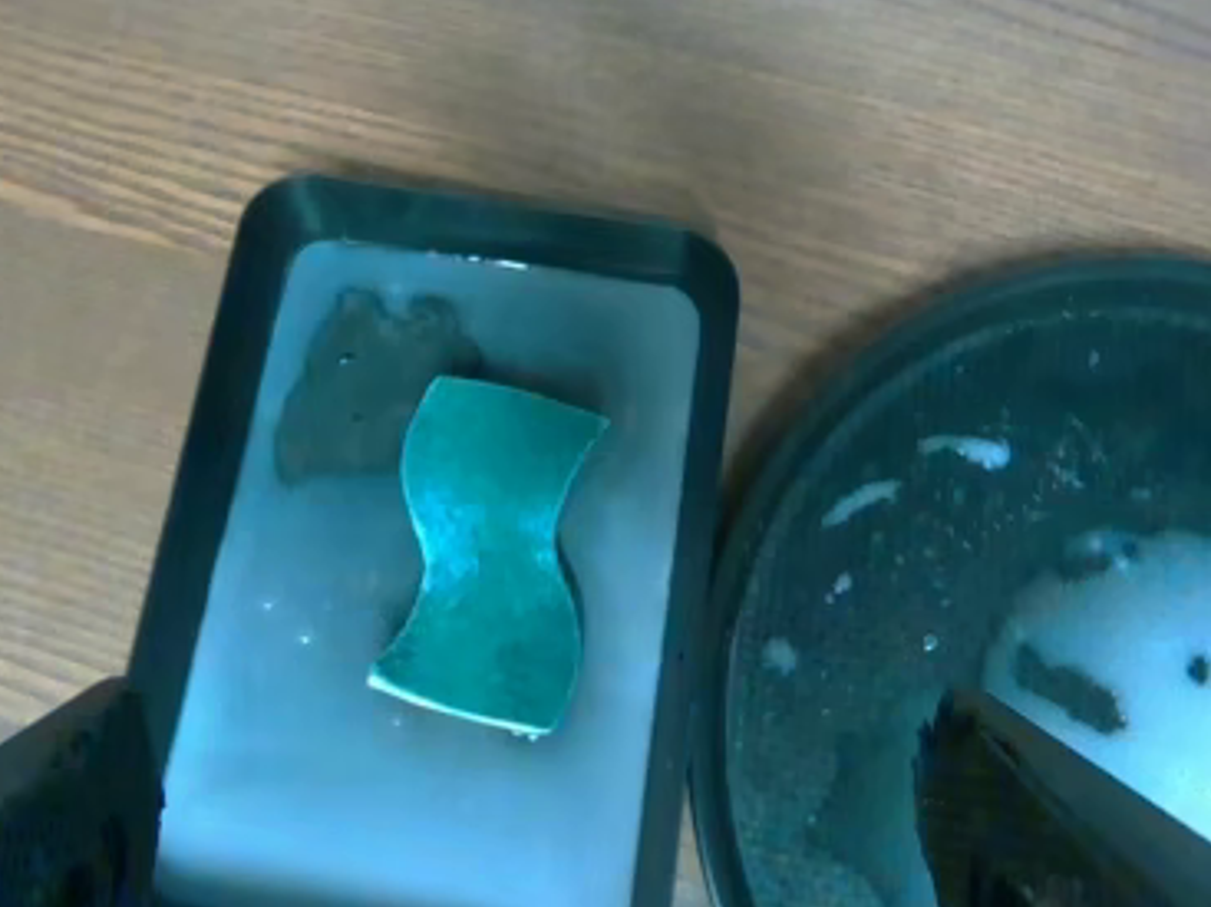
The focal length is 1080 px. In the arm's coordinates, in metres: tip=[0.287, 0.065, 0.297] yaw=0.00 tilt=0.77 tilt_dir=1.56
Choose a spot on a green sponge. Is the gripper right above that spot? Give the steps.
Green sponge: at (483, 657)
Where the gripper would land: (519, 719)
Error right in the picture ≈ -0.013 m
Error up in the picture ≈ 0.020 m
Picture right, in the arm's axes = (cos(yaw), sin(yaw)) = (cos(0.00), sin(0.00)) = (1.000, 0.000)
Picture up, in the arm's axes = (-sin(yaw), cos(yaw)) = (0.000, 1.000)
Move = error right × picture right + error up × picture up = -0.013 × (1.000, 0.000) + 0.020 × (0.000, 1.000) = (-0.013, 0.020) m
New position = tip + move = (0.287, 0.065) + (-0.013, 0.020) = (0.274, 0.085) m
Distance to move = √((-0.013)² + 0.020²) = 0.024 m
Lined up (within 0.02 m)? 0.024 ≥ 0.02, so no
